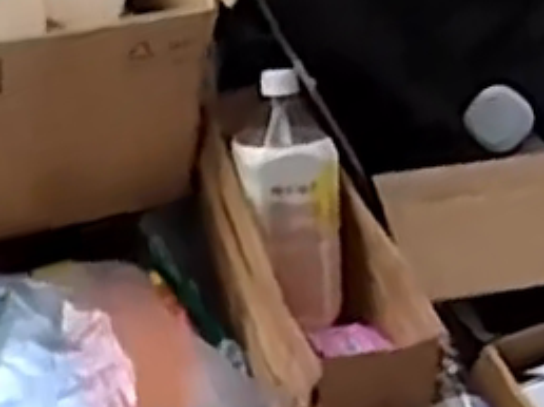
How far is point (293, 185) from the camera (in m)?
0.97
